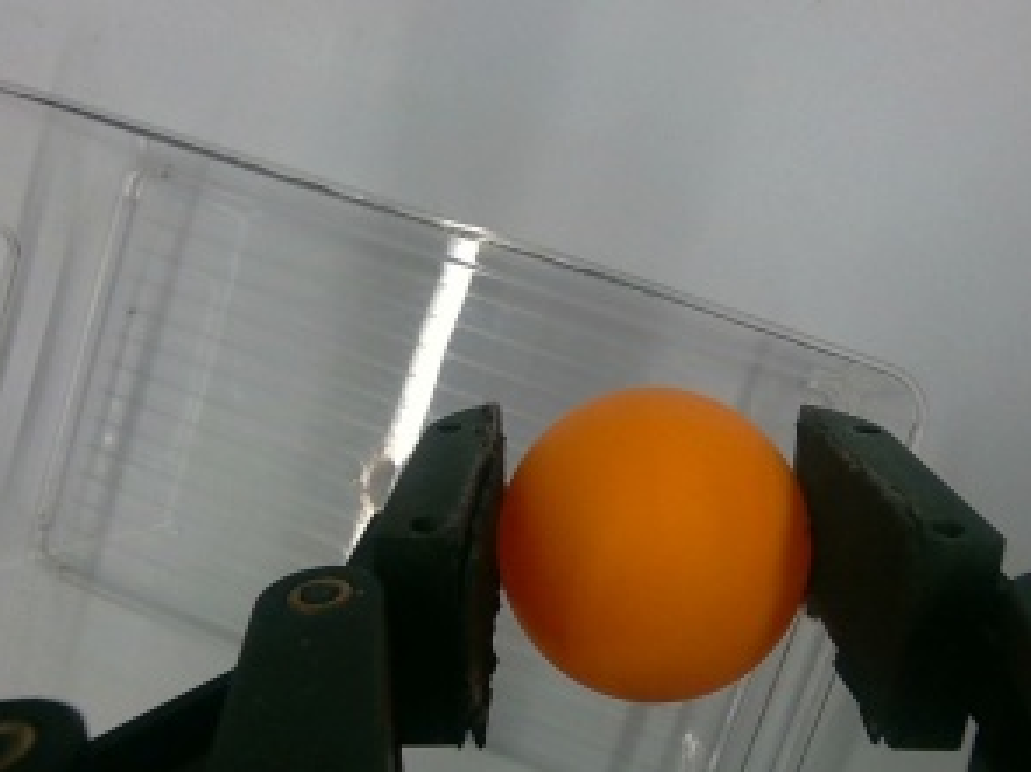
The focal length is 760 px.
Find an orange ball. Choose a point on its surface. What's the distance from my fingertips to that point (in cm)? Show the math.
Where the fingertips would meet: at (648, 469), depth ≈ 11.4 cm
Orange ball: at (651, 543), depth ≈ 7.7 cm
Forward = object depth − fingertip depth = 7.7 − 11.4 = -3.7 cm
Right of the fingertips ≈ -0.3 cm
Down from the fingertips ≈ 0.5 cm
Total distance = √(forward² + right² + down²) = √((-3.7)² + (-0.3)² + 0.5²) = 3.7 cm
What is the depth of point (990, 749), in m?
0.062
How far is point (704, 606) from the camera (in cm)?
7.7
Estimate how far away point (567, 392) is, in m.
0.244
